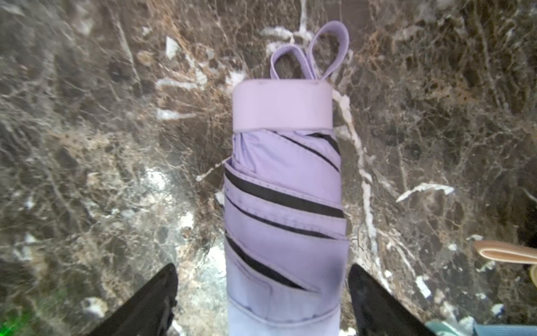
How far the fingers are from the folded lilac umbrella at <284, 203>? Measure in m. Round it. Answer in JSON.
=> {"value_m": 0.04}
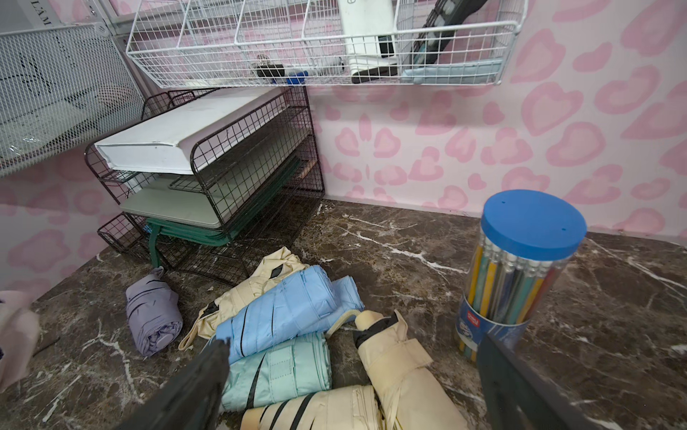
How far the fingers are from the lilac umbrella at <152, 320>? Measure in m. Round it. Answer in JSON.
=> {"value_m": 0.42}
